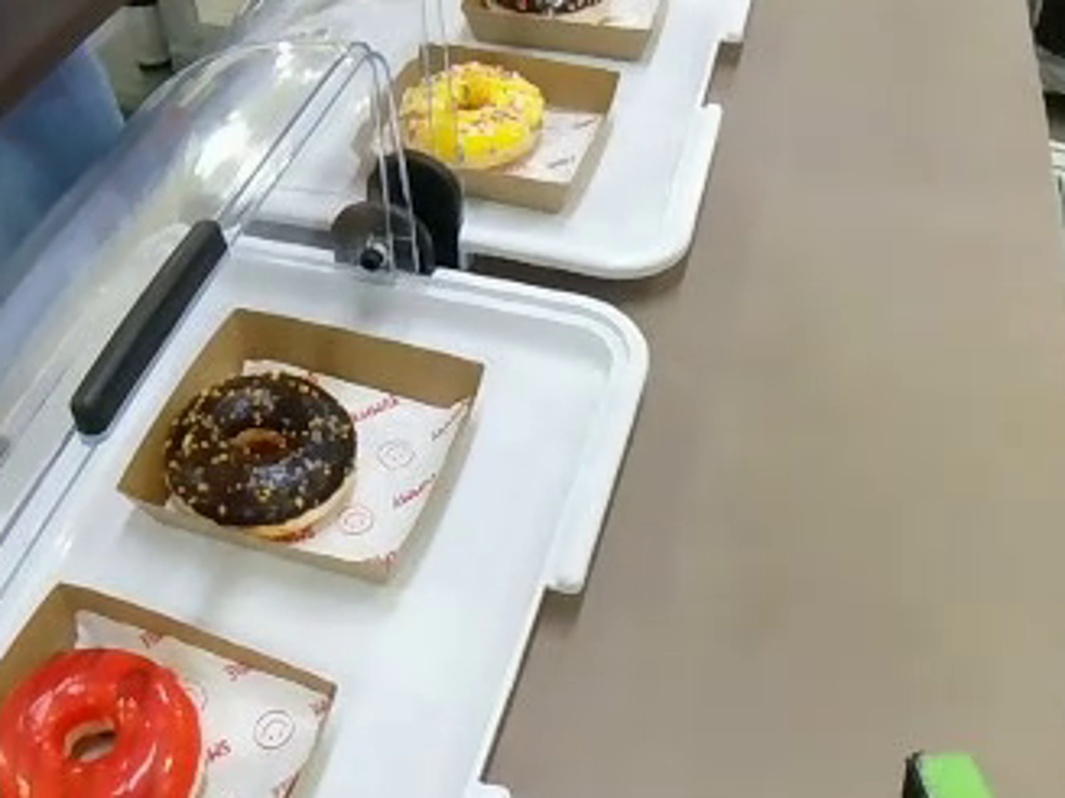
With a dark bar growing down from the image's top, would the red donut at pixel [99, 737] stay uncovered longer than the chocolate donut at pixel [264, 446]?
yes
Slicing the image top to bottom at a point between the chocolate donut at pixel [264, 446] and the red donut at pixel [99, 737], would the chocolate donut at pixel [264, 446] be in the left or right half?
right
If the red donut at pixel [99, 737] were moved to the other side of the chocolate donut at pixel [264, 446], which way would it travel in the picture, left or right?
right
